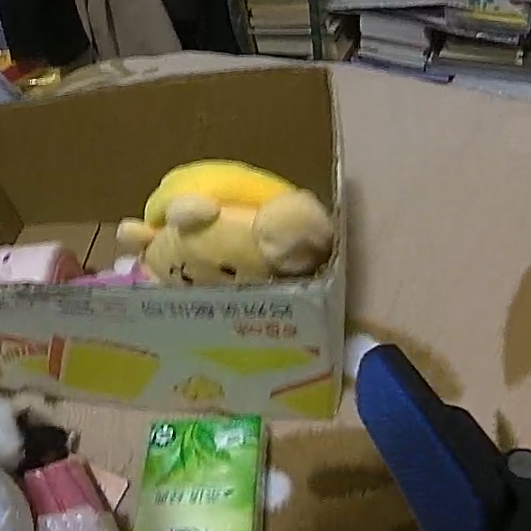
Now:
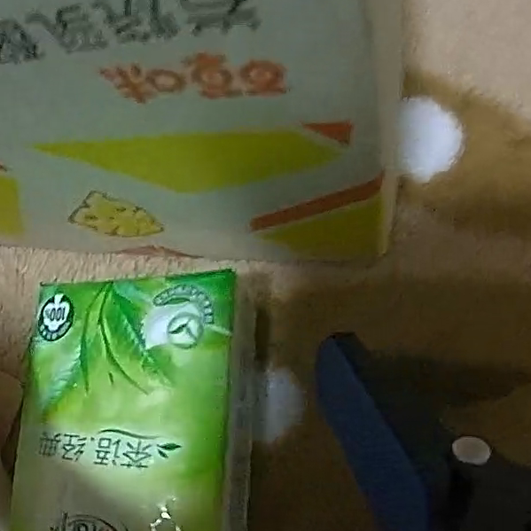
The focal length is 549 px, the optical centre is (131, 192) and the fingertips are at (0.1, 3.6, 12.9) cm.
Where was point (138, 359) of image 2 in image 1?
[213, 453]
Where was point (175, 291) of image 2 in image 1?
[231, 423]
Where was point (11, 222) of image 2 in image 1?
[134, 389]
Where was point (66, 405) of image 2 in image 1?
[172, 477]
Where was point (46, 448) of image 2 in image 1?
[160, 498]
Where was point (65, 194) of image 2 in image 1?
[182, 374]
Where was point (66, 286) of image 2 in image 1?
[168, 421]
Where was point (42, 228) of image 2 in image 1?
[152, 393]
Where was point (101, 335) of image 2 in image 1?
[192, 443]
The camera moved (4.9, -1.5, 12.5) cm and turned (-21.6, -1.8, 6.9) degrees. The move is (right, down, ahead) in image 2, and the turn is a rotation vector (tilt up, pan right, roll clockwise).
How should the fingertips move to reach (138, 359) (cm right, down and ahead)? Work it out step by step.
Match in image 1: (213, 453)
Lens distortion: too large to triangulate
Depth by eye ≈ 11.4 cm
Right of the camera = (x − centre x) × depth ÷ focal length = (138 − 131) × 11.4 ÷ 549 = 0.1 cm
Down from the camera = (y − centre y) × depth ÷ focal length = (359 − 192) × 11.4 ÷ 549 = 3.5 cm
Offset = (right, down, depth) − fingertips = (0.1, 3.5, 11.4) − (0.1, 3.6, 12.9) = (0.0, -0.1, -1.5) cm
Between the fingers? yes
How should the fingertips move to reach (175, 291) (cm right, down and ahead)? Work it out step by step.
Match in image 1: (231, 423)
Lens distortion: too large to triangulate
Depth by eye ≈ 11.9 cm
Right of the camera = (x − centre x) × depth ÷ focal length = (175 − 131) × 11.9 ÷ 549 = 1.0 cm
Down from the camera = (y − centre y) × depth ÷ focal length = (291 − 192) × 11.9 ÷ 549 = 2.1 cm
Offset = (right, down, depth) − fingertips = (1.0, 2.1, 11.9) − (0.1, 3.6, 12.9) = (0.9, -1.5, -1.0) cm
Between the fingers? maybe
